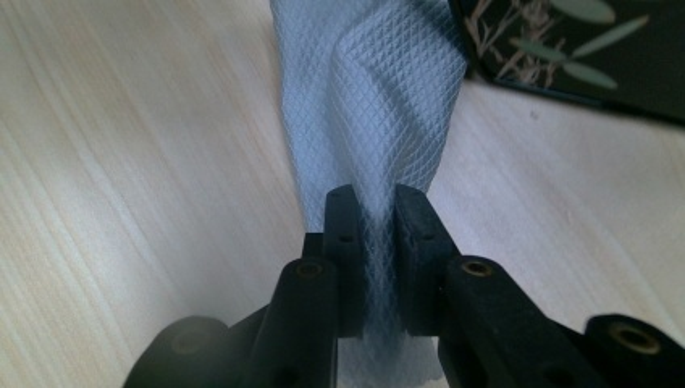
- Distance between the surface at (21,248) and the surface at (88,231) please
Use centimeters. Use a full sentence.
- The straight-line distance between the surface at (21,248) and the surface at (88,231) is 2.5 centimetres.
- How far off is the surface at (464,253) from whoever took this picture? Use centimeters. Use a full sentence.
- The scene depth at the surface at (464,253) is 12.8 centimetres.
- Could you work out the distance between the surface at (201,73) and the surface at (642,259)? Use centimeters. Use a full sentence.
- The distance separating the surface at (201,73) and the surface at (642,259) is roughly 17.8 centimetres.
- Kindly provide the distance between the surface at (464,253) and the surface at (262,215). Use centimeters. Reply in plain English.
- Straight-line distance, the surface at (464,253) to the surface at (262,215): 7.5 centimetres.
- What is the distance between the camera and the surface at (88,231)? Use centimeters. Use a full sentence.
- Looking through the camera, the surface at (88,231) is about 13.0 centimetres away.
